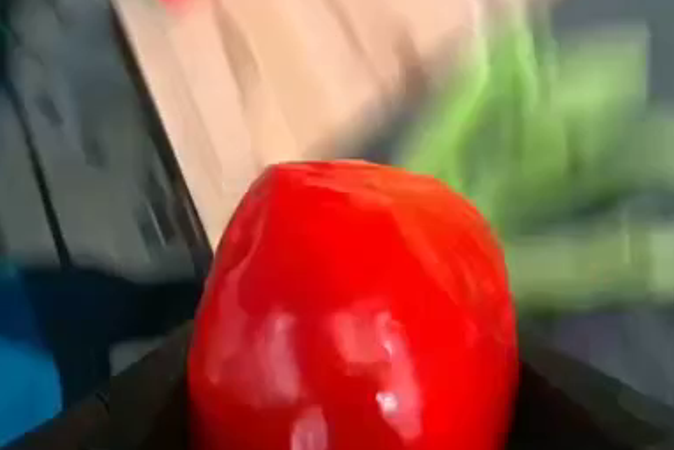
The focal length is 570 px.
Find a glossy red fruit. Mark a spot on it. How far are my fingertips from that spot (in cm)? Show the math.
Where the fingertips would meet: at (345, 339), depth ≈ 10.9 cm
Glossy red fruit: at (355, 353), depth ≈ 7.1 cm
Ahead = object depth - fingertip depth = 7.1 - 10.9 = -3.8 cm
Right of the fingertips ≈ -0.2 cm
Down from the fingertips ≈ -0.5 cm
Total distance = √(ahead² + right² + down²) = √((-3.8)² + (-0.2)² + (-0.5)²) = 3.8 cm
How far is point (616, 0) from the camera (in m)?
0.331
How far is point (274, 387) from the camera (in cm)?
7.3
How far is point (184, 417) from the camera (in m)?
0.082
